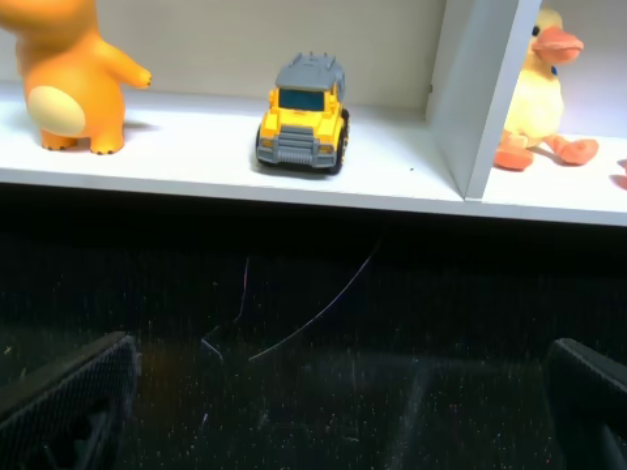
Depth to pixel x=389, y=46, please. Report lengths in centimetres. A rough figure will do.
From the lens, pixel x=389, y=46 is about 42 centimetres away.
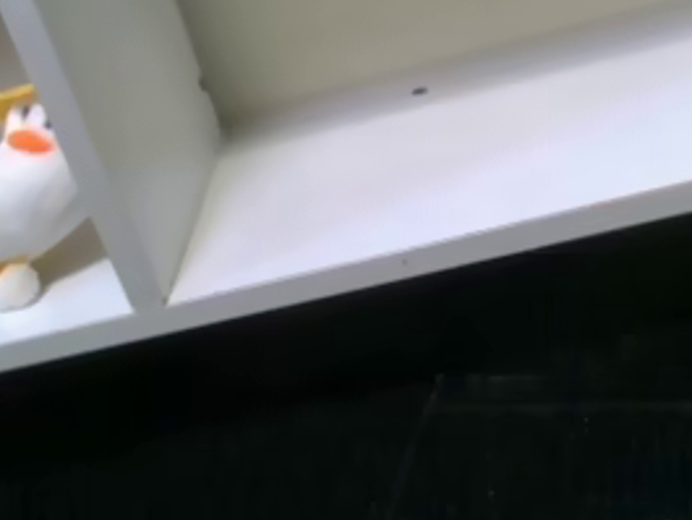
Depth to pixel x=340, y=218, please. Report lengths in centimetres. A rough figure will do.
From the lens, pixel x=340, y=218 is about 35 centimetres away.
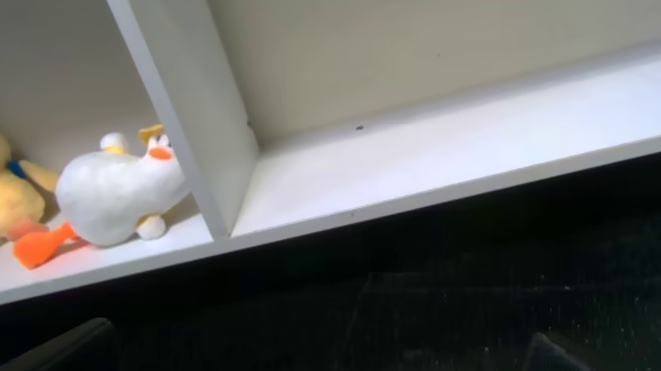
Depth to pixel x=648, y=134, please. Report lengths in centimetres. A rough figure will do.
From the lens, pixel x=648, y=134 is about 30 centimetres away.
